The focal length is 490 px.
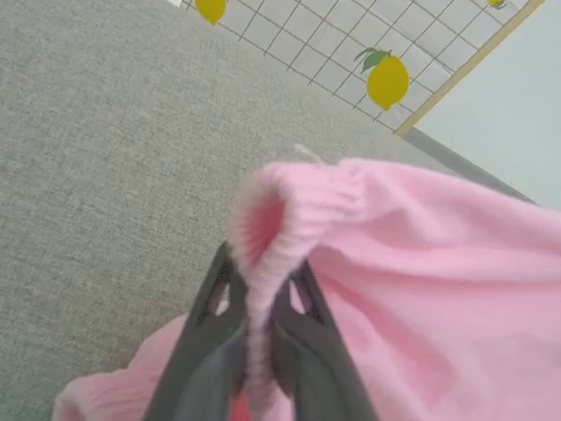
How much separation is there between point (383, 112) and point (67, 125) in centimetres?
79.2

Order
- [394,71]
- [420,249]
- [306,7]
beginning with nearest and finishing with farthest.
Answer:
[420,249], [306,7], [394,71]

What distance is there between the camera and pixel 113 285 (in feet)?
0.502

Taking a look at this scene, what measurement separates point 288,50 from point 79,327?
30.19 inches

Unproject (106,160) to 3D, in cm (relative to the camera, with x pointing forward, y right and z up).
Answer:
(18.2, -6.7, 2.0)

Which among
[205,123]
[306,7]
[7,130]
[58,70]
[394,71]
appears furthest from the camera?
[394,71]

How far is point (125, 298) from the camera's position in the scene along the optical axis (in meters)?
0.152

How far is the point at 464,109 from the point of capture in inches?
43.98

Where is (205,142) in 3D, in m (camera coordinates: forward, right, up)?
(0.223, -0.035, 0.032)

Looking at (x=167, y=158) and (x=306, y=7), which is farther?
(x=306, y=7)

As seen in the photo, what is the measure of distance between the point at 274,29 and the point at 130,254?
0.722 meters

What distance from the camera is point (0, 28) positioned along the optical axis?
19.5 cm

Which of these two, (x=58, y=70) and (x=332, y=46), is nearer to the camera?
(x=58, y=70)

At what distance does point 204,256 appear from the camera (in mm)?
181

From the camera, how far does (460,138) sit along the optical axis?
1174 millimetres

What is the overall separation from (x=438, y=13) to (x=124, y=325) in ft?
2.571

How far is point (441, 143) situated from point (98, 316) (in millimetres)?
1136

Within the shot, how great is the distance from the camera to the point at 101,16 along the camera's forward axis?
24.2 centimetres

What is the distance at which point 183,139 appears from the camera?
216 mm

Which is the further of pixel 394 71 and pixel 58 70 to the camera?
pixel 394 71

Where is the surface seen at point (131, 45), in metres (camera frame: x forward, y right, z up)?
(0.240, -0.075, 0.083)

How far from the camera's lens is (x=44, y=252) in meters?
0.146

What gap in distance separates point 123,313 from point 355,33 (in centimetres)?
75.7
